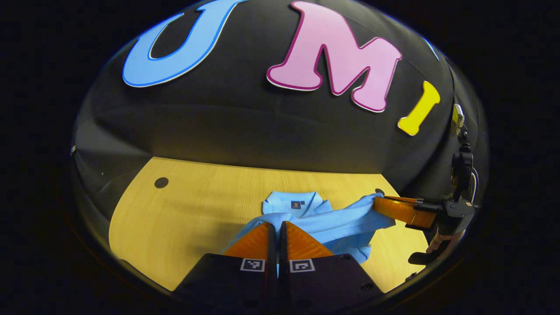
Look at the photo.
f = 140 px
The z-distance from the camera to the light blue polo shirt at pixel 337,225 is 16.9 cm.
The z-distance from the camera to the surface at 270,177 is 45.4 cm.
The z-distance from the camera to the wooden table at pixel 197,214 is 27.8 cm.
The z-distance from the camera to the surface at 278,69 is 21.8 cm.
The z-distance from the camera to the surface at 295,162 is 44.8 cm.
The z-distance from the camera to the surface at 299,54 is 19.8 cm.
